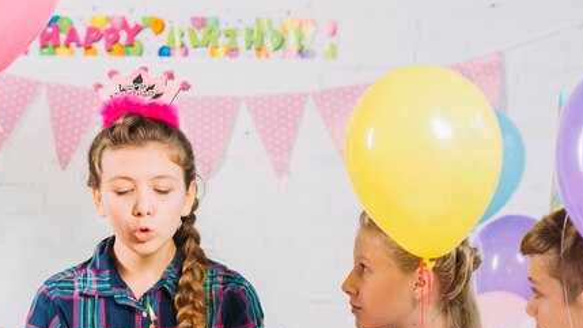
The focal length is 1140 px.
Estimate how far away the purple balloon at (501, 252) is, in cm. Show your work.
Opposite edges: (523, 215), (523, 299)
Actual size ~ 22.1 cm
Size in pixels = 299 - 215 = 84 px
Depth = focal length * actual size / size in pixels = 1140 * 22.1 / 84 = 299.9 cm
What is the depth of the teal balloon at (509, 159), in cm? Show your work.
Opposite edges: (500, 110), (484, 222)
Actual size ~ 29.2 cm
Size in pixels = sqrt((500 - 484)**2 + (222 - 110)**2) = 113 px
Depth = focal length * actual size / size in pixels = 1140 * 29.2 / 113 = 294.6 cm
